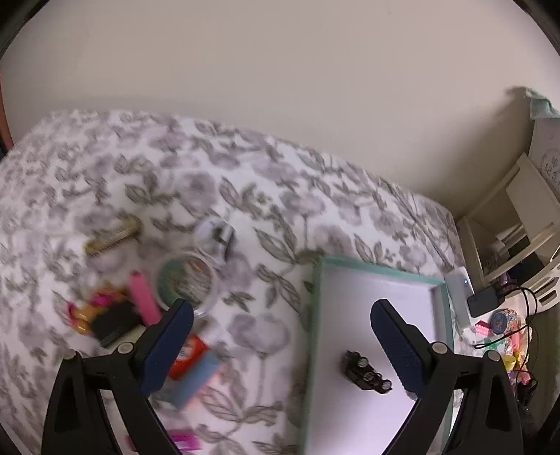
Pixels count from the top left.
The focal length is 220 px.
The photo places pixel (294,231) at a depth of 303 millimetres.
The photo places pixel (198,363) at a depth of 156 millimetres.
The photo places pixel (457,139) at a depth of 346 millimetres.
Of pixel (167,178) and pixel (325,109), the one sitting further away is pixel (325,109).
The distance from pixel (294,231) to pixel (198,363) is 204 millimetres.
